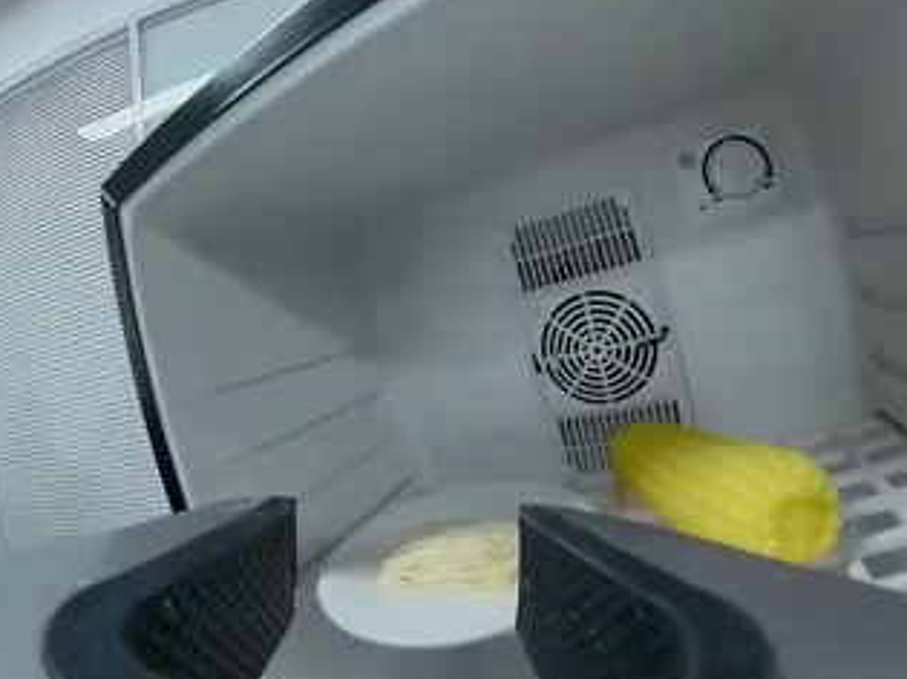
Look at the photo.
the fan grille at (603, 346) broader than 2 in Yes.
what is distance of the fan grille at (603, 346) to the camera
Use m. 0.279 m.
